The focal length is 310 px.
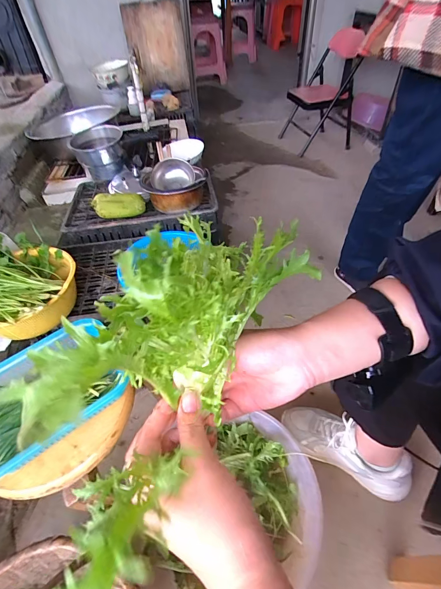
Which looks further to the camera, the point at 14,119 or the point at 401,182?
the point at 14,119

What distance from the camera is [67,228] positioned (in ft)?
2.93

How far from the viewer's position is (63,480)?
464 millimetres

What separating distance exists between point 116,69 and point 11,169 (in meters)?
0.76

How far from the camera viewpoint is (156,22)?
1544 millimetres

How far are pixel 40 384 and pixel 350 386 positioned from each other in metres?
0.28

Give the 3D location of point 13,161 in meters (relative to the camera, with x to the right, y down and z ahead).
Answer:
(-0.776, -0.497, 1.153)

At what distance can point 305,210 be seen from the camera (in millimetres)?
1405

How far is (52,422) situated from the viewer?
14.2 centimetres

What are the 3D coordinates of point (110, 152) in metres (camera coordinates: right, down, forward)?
(-0.393, -0.509, 1.100)

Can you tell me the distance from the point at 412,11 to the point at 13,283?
82.8 cm

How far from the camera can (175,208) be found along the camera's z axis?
916 mm

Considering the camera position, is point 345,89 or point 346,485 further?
point 345,89

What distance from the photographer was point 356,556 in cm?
57.7

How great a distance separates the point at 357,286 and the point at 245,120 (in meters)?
1.98

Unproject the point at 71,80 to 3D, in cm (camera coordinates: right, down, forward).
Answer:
(-81.1, -116.7, 167.5)

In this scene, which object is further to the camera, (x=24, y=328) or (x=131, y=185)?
(x=131, y=185)

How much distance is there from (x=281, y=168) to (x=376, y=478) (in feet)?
5.17

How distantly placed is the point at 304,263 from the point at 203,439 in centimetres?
16.2

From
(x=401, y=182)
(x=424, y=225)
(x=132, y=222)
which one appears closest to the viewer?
(x=401, y=182)

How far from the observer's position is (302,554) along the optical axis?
50.9cm

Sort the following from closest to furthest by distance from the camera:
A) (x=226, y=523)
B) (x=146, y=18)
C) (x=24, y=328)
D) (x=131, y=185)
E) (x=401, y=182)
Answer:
(x=226, y=523)
(x=24, y=328)
(x=401, y=182)
(x=131, y=185)
(x=146, y=18)

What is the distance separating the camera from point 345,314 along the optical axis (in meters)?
0.28
